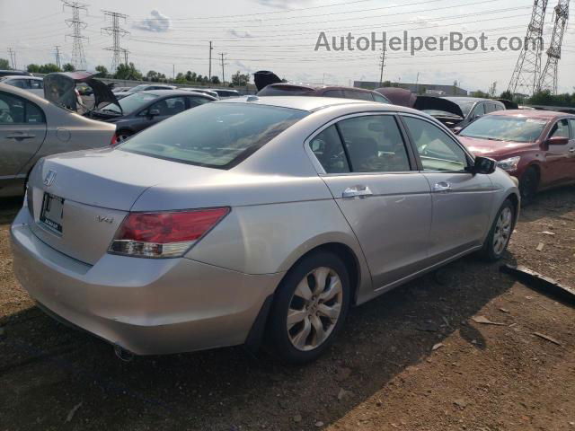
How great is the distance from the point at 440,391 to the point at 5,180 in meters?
5.02

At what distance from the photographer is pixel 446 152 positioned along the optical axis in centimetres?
425

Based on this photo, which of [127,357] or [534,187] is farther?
[534,187]

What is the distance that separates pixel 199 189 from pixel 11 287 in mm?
2253

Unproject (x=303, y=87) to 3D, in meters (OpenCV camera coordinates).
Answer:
(0.27, -2.20, 8.30)

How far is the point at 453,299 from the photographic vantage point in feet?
13.5

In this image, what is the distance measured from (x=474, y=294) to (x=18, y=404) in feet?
11.6

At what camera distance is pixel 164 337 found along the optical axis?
227 centimetres

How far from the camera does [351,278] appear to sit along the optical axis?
10.4 ft

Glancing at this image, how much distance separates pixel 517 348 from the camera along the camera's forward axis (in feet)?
11.1

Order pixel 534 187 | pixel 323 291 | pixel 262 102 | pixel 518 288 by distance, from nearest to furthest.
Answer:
pixel 323 291 → pixel 262 102 → pixel 518 288 → pixel 534 187

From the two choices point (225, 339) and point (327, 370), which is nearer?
point (225, 339)

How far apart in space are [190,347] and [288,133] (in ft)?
4.39

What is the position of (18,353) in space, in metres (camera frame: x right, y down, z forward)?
(-1.60, 0.82, 2.87)

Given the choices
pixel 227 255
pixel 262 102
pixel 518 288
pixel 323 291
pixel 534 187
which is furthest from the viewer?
pixel 534 187

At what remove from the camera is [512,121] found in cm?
856

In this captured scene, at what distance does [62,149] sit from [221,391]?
168 inches

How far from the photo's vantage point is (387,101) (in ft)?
34.0

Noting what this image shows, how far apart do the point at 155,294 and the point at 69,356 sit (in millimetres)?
1077

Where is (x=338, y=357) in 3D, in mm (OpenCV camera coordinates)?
(325, 911, 3096)

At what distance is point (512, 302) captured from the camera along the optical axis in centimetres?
417

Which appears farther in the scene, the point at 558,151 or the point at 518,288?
the point at 558,151

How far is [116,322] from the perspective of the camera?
87.5 inches
